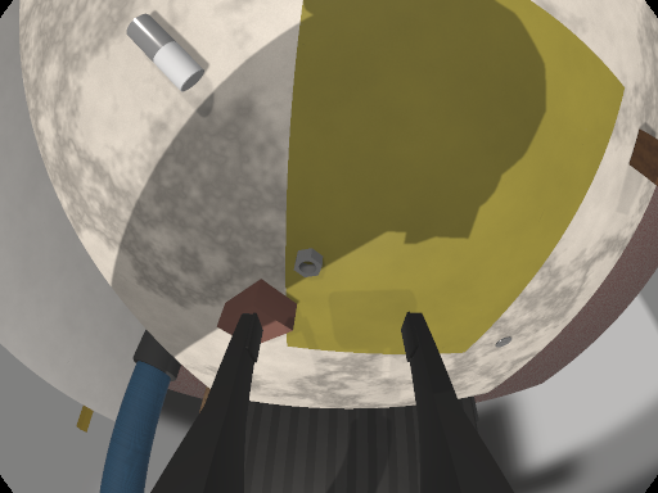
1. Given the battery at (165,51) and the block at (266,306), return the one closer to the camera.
The battery
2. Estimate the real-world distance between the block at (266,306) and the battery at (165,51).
16.1 cm
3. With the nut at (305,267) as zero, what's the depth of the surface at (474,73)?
-7.8 cm
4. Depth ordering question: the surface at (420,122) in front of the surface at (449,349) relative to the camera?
Yes
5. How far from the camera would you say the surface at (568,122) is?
8.4 cm
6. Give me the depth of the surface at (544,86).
7.6 cm
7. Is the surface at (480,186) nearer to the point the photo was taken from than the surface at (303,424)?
Yes
